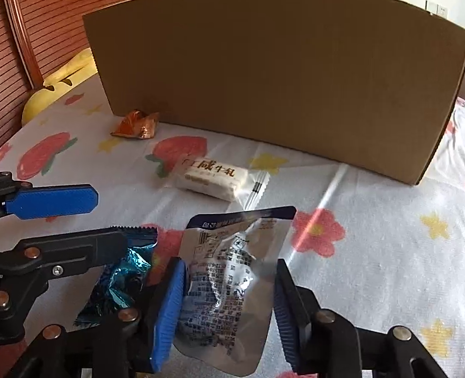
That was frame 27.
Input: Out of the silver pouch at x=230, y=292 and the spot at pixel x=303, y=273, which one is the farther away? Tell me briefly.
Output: the spot at pixel x=303, y=273
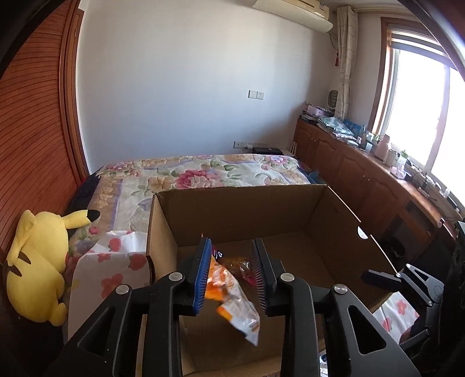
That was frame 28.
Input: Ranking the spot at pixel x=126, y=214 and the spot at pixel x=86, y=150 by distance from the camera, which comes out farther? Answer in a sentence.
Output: The spot at pixel x=86, y=150 lies farther out.
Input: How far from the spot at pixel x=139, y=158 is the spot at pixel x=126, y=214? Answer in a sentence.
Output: I'd say 124.6 cm.
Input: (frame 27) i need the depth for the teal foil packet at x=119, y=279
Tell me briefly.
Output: Roughly 11.0 cm.
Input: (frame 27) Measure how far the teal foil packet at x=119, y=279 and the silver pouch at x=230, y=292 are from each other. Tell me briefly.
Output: Just about 5.6 cm.
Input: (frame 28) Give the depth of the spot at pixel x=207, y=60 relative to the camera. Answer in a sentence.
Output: Its depth is about 122.0 cm.
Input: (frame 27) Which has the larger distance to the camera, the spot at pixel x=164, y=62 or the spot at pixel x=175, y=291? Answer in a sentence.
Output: The spot at pixel x=164, y=62, it's more distant.
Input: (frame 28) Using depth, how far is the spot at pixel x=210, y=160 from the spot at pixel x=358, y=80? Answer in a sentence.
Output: That's roughly 162.5 cm.
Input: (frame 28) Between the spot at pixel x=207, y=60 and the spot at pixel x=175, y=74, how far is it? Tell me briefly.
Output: Close to 29.7 cm.
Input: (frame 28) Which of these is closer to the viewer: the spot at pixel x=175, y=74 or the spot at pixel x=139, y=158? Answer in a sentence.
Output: The spot at pixel x=175, y=74 is the nearer one.
